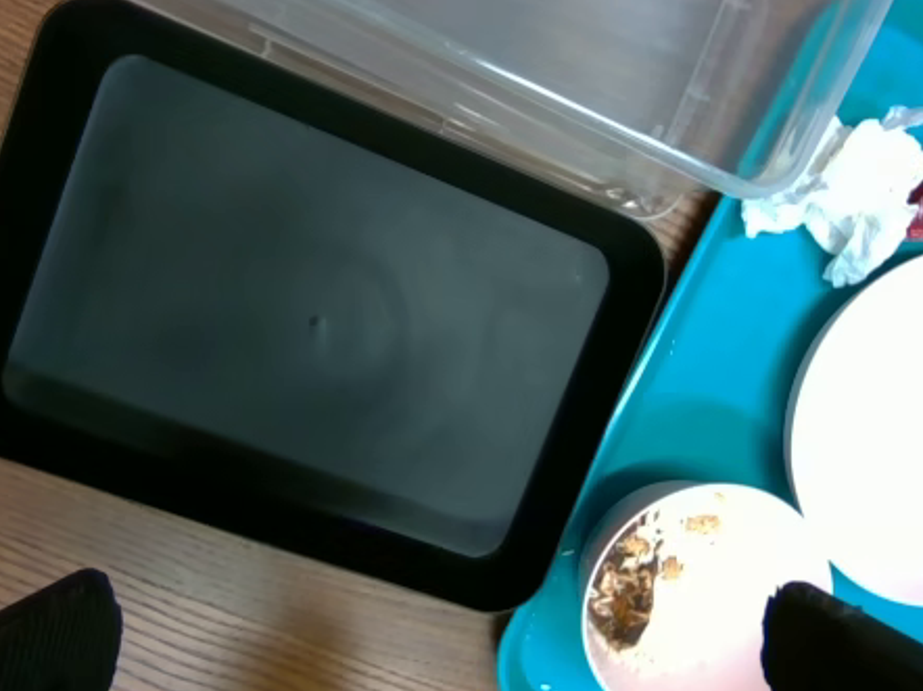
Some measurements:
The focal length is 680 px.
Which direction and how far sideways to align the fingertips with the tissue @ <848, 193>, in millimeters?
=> Right by 187 mm.
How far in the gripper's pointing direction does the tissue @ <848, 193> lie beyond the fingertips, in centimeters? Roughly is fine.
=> 25 cm.
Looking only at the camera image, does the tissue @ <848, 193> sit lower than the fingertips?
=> No.
